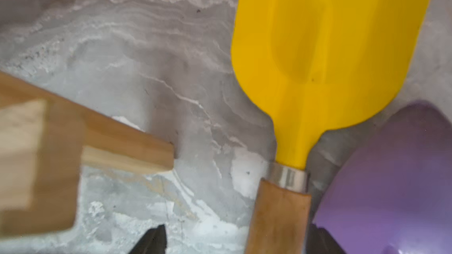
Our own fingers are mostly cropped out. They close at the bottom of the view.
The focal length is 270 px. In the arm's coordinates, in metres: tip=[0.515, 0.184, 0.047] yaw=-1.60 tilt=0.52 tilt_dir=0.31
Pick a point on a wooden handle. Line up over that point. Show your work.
Wooden handle: pixel (269, 251)
Going straight down, the gripper lands at: (246, 223)
Error right in the picture ≈ 0.009 m
Error up in the picture ≈ -0.007 m
Picture right, in the arm's axes = (cos(yaw), sin(yaw)) = (cos(-1.60), sin(-1.60)) = (-0.029, -1.000)
Picture up, in the arm's axes = (-sin(yaw), cos(yaw)) = (1.000, -0.029)
Move = error right × picture right + error up × picture up = 0.009 × (-0.029, -1.000) + (-0.007) × (1.000, -0.029) = (-0.007, -0.009) m
Target = tip + move = (0.515, 0.184) + (-0.007, -0.009) = (0.508, 0.175) m
Length of the move = √((-0.007)² + (-0.009)²) = 0.011 m
Lined up before moving (within 0.02 m)? 0.011 < 0.02, so yes
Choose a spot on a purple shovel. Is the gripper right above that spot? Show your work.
Purple shovel: pixel (409, 206)
Going straight down, the gripper lands at: (246, 223)
Error right in the picture ≈ 0.063 m
Error up in the picture ≈ 0.010 m
Picture right, in the arm's axes = (cos(yaw), sin(yaw)) = (cos(-1.60), sin(-1.60)) = (-0.029, -1.000)
Picture up, in the arm's axes = (-sin(yaw), cos(yaw)) = (1.000, -0.029)
Move = error right × picture right + error up × picture up = 0.063 × (-0.029, -1.000) + 0.010 × (1.000, -0.029) = (0.008, -0.063) m
Target = tip + move = (0.515, 0.184) + (0.008, -0.063) = (0.523, 0.121) m
Length of the move = √(0.008² + (-0.063)²) = 0.064 m
Lined up (within 0.02 m)? 0.064 ≥ 0.02, so no
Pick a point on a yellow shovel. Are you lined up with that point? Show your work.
Yellow shovel: pixel (335, 12)
Going straight down, the gripper lands at: (246, 223)
Error right in the picture ≈ 0.036 m
Error up in the picture ≈ 0.081 m
Picture right, in the arm's axes = (cos(yaw), sin(yaw)) = (cos(-1.60), sin(-1.60)) = (-0.029, -1.000)
Picture up, in the arm's axes = (-sin(yaw), cos(yaw)) = (1.000, -0.029)
Move = error right × picture right + error up × picture up = 0.036 × (-0.029, -1.000) + 0.081 × (1.000, -0.029) = (0.080, -0.038) m
Target = tip + move = (0.515, 0.184) + (0.080, -0.038) = (0.595, 0.146) m
Length of the move = √(0.080² + (-0.038)²) = 0.089 m
Lined up (within 0.02 m)? 0.089 ≥ 0.02, so no
